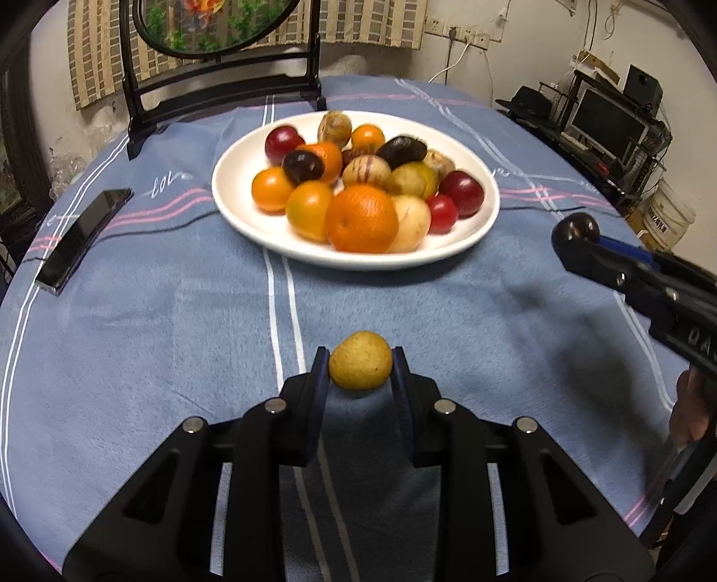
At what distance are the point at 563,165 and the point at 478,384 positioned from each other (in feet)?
1.53

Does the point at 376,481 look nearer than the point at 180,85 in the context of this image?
Yes

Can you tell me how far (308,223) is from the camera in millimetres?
175

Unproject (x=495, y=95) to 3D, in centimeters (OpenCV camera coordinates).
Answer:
(70.1, -96.3, 103.3)

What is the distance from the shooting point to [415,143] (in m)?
0.20

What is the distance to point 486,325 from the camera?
0.546ft

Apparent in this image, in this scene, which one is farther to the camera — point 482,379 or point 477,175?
point 477,175

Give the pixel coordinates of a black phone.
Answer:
(82, 237)

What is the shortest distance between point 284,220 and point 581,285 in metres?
0.27

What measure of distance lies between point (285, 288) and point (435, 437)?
0.436ft

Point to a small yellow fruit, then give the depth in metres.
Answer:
[360,359], 0.106 metres

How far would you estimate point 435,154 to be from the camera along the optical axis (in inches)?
9.33

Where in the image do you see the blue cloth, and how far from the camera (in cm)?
(156,323), 14.7 cm

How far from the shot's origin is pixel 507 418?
5.04 inches

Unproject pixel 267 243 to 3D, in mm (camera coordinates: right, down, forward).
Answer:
(-53, -23, 153)

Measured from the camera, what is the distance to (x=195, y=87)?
0.74m

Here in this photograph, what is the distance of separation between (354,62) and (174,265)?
112.5cm

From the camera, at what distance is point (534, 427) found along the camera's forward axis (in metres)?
0.06

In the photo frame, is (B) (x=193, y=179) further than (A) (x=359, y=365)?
Yes

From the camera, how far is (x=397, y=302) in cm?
17.3
